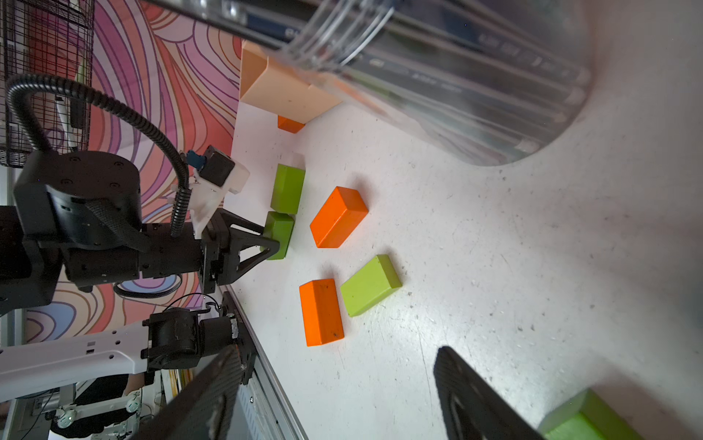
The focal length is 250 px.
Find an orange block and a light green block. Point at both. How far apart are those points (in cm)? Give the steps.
Orange block: pixel (342, 213), depth ≈ 23.3 cm
Light green block: pixel (374, 281), depth ≈ 21.5 cm
Gap across the image ≈ 6.3 cm
Depth gap = 23.3 - 21.5 = 1.8 cm
Distance = √(gap across the image² + depth gap²) = √(6.3² + 1.8²) = 6.6 cm
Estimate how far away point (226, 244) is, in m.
0.289
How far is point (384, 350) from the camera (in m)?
0.220
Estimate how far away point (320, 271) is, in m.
0.303
